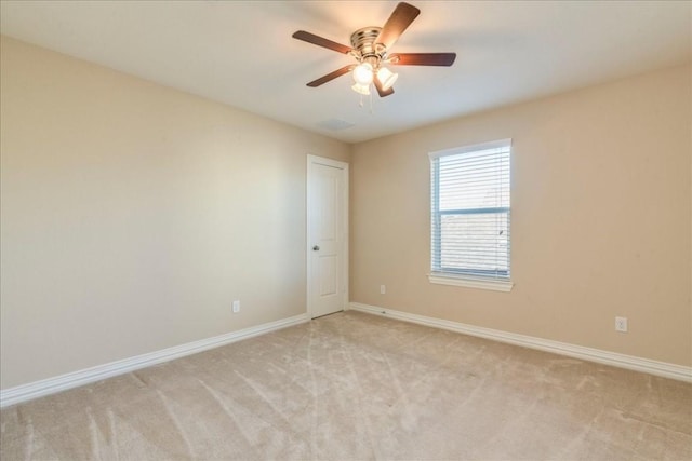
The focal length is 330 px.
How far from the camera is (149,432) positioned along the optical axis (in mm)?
1906

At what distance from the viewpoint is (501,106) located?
11.2 ft

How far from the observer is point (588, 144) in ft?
9.73

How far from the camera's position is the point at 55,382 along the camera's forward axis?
7.84ft

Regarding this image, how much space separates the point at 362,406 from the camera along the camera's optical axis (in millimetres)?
2178

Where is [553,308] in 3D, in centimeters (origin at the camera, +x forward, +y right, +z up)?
(317, 199, -75)

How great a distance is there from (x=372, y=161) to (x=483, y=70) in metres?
2.15

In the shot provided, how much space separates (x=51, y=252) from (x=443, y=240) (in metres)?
3.66

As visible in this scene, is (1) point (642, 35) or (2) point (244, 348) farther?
(2) point (244, 348)

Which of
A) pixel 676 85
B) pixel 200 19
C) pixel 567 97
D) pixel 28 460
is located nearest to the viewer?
pixel 28 460

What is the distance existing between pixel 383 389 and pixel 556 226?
2.24 metres

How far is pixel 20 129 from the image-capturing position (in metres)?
2.29

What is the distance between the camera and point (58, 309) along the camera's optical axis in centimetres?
243

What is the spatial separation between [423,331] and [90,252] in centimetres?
329

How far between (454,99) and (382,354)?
2579mm

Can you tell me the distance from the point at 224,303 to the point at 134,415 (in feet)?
4.64

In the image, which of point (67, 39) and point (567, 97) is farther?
point (567, 97)

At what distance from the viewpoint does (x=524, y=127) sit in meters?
3.32

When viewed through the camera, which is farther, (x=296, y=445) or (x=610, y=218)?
(x=610, y=218)

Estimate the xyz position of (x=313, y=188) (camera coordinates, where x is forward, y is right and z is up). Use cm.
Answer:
(439, -44, 56)

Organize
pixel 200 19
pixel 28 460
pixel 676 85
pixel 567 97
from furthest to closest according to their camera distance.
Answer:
pixel 567 97, pixel 676 85, pixel 200 19, pixel 28 460

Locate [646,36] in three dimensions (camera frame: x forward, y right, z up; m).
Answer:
(2.21, 2.01, 1.30)

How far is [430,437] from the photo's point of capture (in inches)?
73.2
